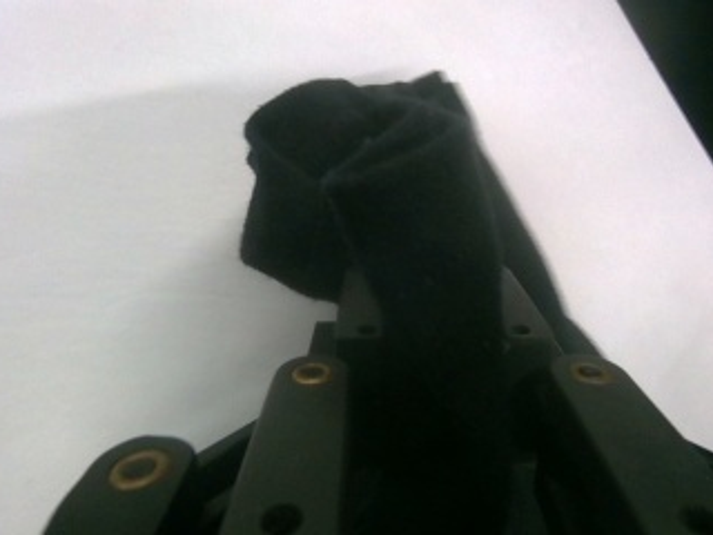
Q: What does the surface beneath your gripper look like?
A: It is a plain, pale whitish surface.
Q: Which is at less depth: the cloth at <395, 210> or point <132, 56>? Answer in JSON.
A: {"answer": "cloth at <395, 210>"}
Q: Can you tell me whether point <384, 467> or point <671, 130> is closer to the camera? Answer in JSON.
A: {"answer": "point <384, 467>"}
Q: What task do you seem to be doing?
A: I seem to be gripping a piece of dark fabric, perhaps to fold or move it.
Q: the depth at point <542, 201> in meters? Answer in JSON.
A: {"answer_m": 0.263}
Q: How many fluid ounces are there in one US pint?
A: There are 16 US fluid ounces in one US pint.
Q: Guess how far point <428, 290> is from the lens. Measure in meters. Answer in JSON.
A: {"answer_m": 0.075}
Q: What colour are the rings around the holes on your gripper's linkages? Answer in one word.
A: Gold
